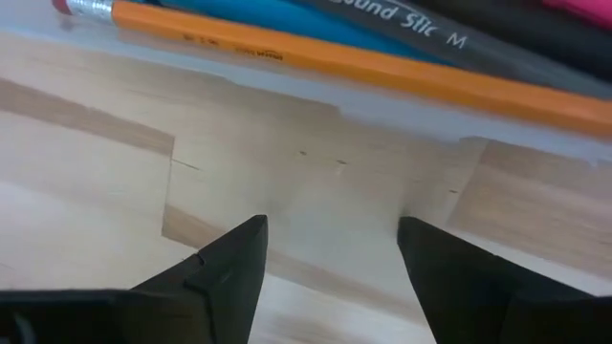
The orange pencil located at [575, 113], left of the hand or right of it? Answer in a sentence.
Relative to the end effector, the orange pencil located at [575, 113] falls on the right.
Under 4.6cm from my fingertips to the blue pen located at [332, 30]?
No.
